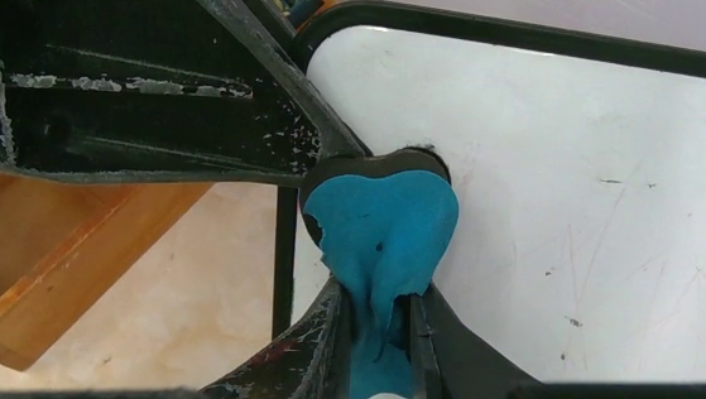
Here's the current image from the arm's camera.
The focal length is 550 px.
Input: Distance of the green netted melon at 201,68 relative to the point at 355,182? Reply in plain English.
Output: No green netted melon in view, so I can't say.
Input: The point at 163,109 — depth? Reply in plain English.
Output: The point at 163,109 has a depth from the camera of 11.9 cm.
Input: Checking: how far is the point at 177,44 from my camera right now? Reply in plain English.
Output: Relative to the camera, the point at 177,44 sits at a depth of 11.1 cm.
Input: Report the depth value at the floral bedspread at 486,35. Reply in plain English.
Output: I can't find the floral bedspread in this picture.
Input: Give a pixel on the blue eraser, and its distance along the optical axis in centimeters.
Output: 378,216, 11.8 cm
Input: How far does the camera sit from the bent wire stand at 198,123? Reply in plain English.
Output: This image doesn't seem to have a bent wire stand in it.
